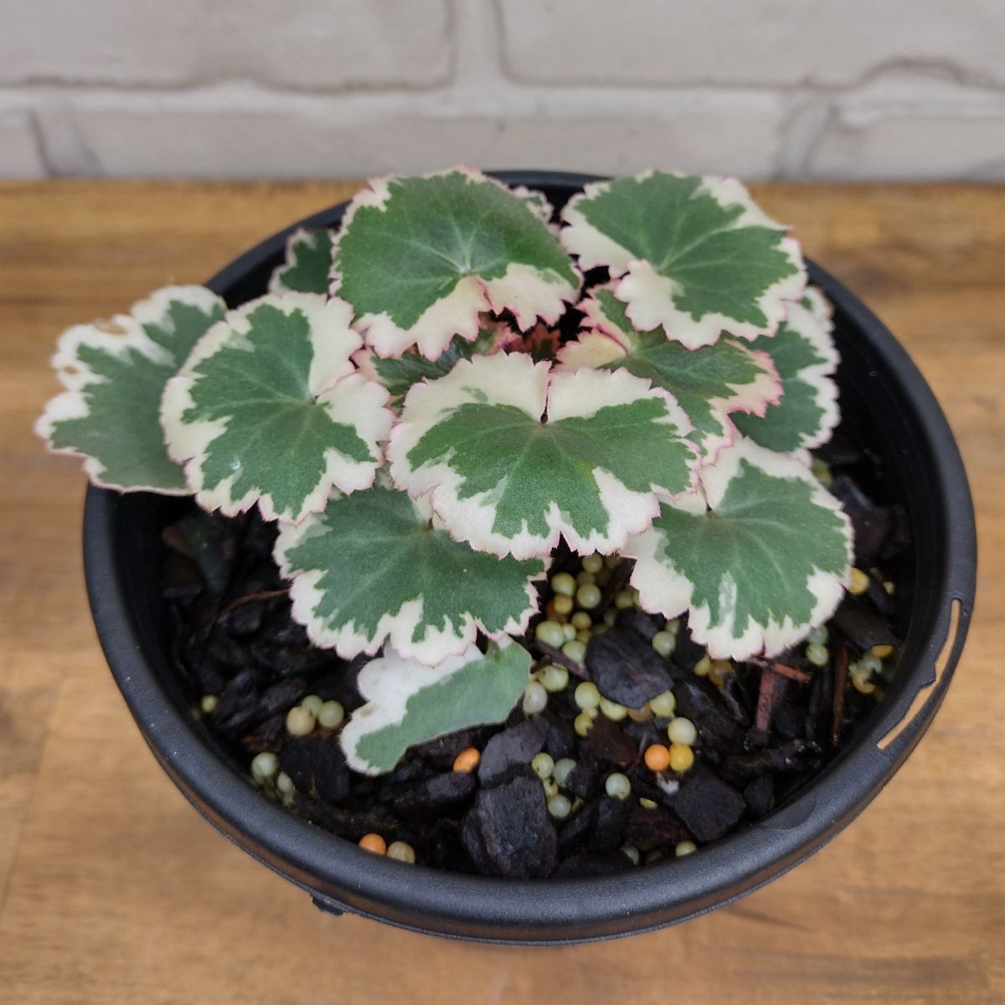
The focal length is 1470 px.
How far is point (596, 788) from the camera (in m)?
0.289
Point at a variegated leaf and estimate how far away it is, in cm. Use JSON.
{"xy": [542, 456], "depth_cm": 25.9}
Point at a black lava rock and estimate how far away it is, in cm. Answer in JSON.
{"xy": [512, 831], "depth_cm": 27.7}
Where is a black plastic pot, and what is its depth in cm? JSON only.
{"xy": [621, 895], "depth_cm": 24.8}
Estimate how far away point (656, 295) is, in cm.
27.9
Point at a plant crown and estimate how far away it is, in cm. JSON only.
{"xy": [496, 426], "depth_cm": 26.1}
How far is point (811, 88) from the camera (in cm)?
40.1
